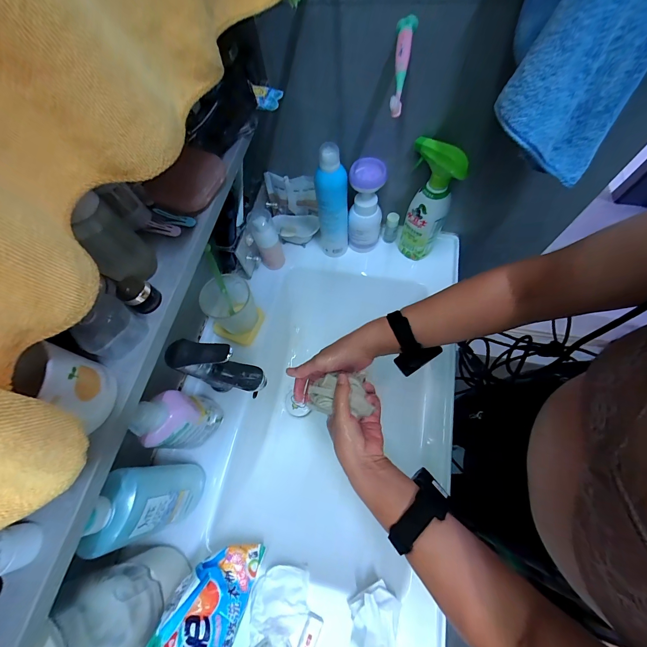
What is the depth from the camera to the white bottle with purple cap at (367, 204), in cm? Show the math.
Opposite edges: (368, 157), (366, 251)
True size across the view: about 18.9 cm
Size in the image = sqrt((368 - 366)^2 + (251 - 157)^2) = 94 px
Focal length: about 300 px
Distance = focal length * true size / size in the image = 300 * 18.9 / 94 = 60.3 cm
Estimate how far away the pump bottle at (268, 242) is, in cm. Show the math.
Opposite edges: (253, 210), (279, 269)
True size across the view: about 13.3 cm
Size in the image = sqrt((279 - 253)^2 + (269 - 210)^2) = 64 px
Distance = focal length * true size / size in the image = 300 * 13.3 / 64 = 62.3 cm
